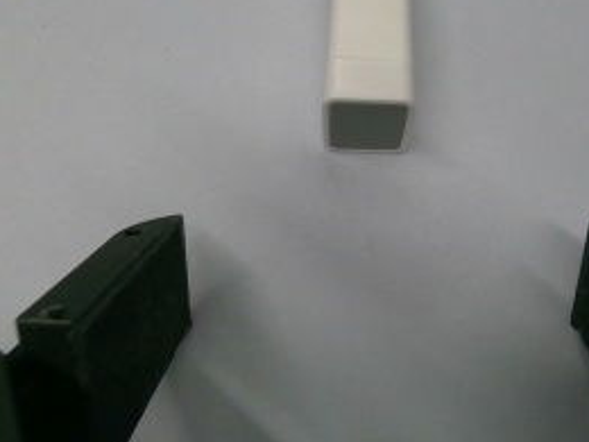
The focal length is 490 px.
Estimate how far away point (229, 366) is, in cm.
9.8
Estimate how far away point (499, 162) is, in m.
0.120
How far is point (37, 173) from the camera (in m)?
0.119
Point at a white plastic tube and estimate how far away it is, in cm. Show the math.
Position in the image: (368, 103)
Edges: (329, 43), (408, 43)
Apparent size = 408 - 329 = 79 px
Actual size ≈ 1.8 cm
Distance from the camera = focal length · actual size / apparent size = 490 · 1.8 / 79 = 11.2 cm
